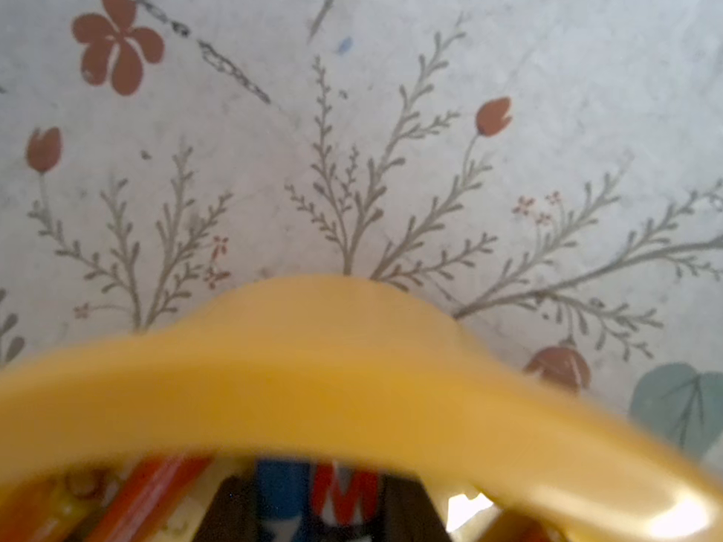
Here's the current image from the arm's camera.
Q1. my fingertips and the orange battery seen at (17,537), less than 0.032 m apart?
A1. No

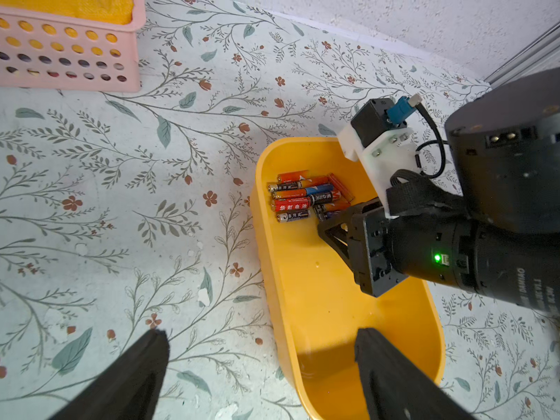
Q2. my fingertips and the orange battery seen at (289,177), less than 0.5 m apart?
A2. Yes

